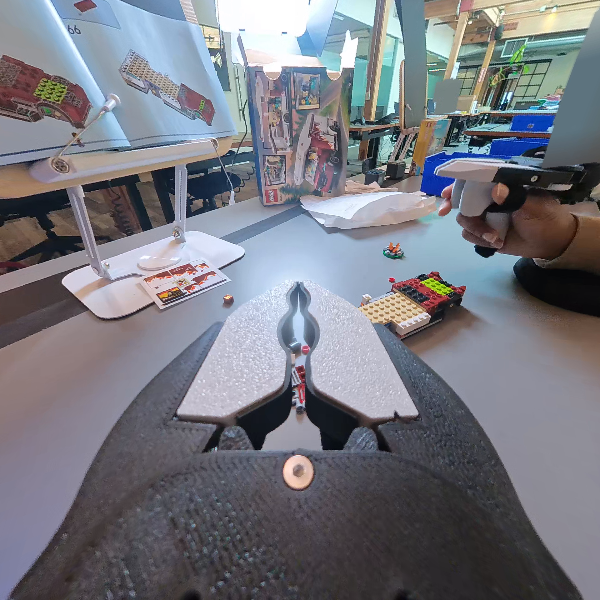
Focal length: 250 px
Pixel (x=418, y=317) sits 26.4 cm from the camera.
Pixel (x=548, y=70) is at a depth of 488.6 cm.
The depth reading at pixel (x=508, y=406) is 20.5 cm.
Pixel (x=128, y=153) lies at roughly 25.5 cm from the camera.
